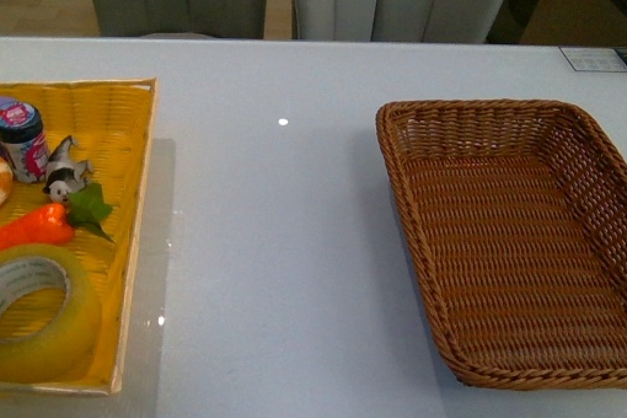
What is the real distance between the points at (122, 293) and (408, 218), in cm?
26.9
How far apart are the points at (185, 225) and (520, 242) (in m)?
0.359
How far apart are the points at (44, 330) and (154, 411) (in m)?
0.113
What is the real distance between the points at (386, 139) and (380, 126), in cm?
2.0
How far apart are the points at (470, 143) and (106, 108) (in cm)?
45.6
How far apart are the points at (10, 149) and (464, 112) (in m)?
0.520
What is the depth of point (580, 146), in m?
0.556
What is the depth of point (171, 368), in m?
0.428
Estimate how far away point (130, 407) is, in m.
0.406
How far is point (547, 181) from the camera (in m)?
0.564
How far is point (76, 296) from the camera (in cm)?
40.4
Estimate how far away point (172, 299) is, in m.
0.487
